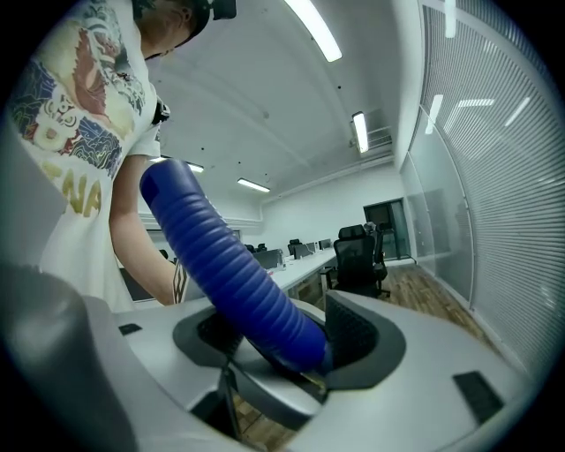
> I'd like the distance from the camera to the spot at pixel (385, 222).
344 centimetres
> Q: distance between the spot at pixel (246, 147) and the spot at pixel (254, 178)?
143 centimetres
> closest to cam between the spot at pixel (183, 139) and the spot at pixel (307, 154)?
the spot at pixel (183, 139)
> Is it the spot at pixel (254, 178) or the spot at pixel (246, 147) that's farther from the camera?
the spot at pixel (254, 178)
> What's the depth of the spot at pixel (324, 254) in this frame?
248 centimetres
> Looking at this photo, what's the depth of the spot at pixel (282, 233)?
513 centimetres
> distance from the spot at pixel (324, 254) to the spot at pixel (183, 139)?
388 centimetres
